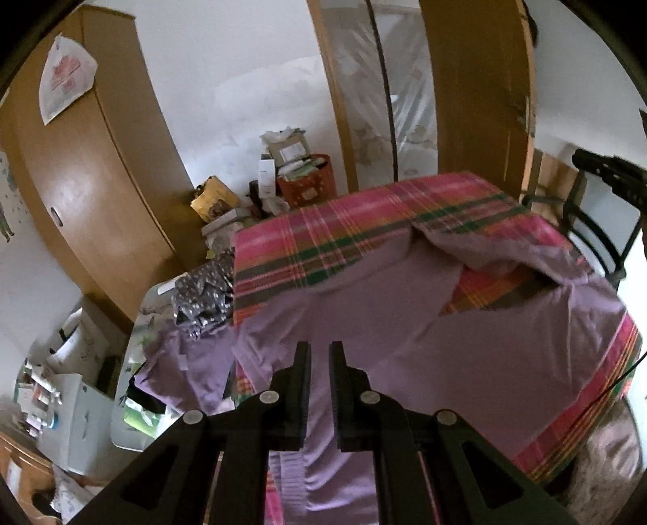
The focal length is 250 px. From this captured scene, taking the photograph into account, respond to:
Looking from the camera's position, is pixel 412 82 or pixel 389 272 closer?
pixel 389 272

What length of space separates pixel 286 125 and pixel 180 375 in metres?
1.34

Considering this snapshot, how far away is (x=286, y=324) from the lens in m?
0.37

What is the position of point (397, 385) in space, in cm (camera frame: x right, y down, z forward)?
(9.7, 12.8, 28.6)

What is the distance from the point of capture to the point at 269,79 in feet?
3.24

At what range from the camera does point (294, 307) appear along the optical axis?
39.2 centimetres

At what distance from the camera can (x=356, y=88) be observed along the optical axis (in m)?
1.29

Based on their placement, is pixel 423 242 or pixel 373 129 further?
pixel 373 129

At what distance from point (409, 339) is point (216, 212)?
4.407ft

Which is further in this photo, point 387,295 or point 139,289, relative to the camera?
point 139,289

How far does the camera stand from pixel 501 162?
0.90 metres

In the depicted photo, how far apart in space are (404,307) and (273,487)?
0.31 metres

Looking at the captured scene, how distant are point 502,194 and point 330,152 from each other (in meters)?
1.08

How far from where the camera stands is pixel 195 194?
1.27 meters

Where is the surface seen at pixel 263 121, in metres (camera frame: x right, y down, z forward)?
(-0.325, -0.923, 1.161)

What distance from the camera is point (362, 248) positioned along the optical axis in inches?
19.28

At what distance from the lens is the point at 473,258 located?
355 millimetres

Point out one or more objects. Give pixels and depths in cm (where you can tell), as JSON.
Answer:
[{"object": "pink cloth", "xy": [364, 226], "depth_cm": 53.8}, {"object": "red box", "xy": [309, 184], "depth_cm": 121.1}, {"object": "honey-brown wardrobe", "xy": [93, 194]}, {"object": "plain lilac garment", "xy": [404, 364], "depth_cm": 30.2}]
